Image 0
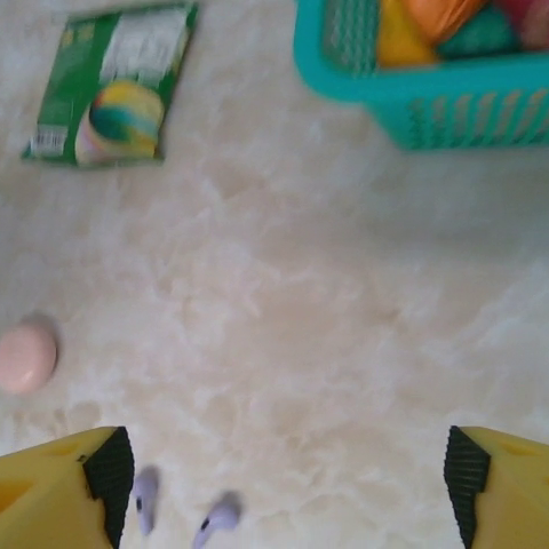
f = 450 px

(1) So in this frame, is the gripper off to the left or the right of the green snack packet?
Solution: right
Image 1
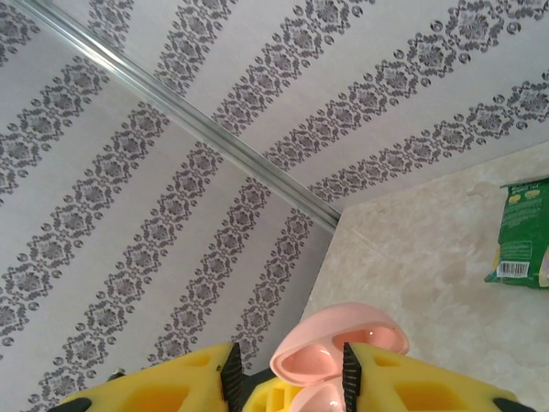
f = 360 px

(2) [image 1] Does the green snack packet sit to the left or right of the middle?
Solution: right
